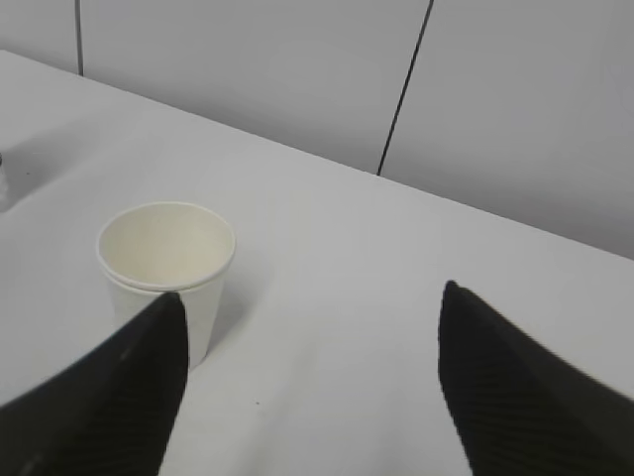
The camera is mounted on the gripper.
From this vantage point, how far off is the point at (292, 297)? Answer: 14.7 inches
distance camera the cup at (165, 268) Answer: 11.8 inches
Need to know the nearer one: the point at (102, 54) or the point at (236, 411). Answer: The point at (236, 411)
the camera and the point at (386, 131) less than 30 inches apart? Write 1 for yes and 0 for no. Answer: 1
